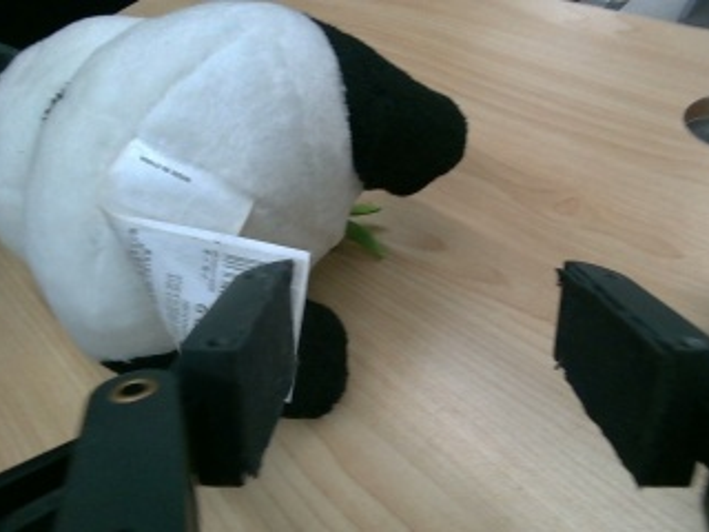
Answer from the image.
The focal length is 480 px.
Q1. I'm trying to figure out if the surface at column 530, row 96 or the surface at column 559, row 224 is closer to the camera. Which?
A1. The surface at column 559, row 224

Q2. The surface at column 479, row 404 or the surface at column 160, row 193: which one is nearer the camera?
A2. The surface at column 160, row 193

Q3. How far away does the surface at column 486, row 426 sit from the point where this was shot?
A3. 19 centimeters

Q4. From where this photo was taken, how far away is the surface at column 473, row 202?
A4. 26 centimeters

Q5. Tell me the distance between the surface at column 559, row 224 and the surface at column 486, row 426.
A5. 11 centimeters

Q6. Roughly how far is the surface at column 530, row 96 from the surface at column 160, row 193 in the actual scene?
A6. 25 centimeters

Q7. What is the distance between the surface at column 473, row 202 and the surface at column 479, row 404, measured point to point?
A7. 11 centimeters

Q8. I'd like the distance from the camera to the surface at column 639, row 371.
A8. 7 centimeters

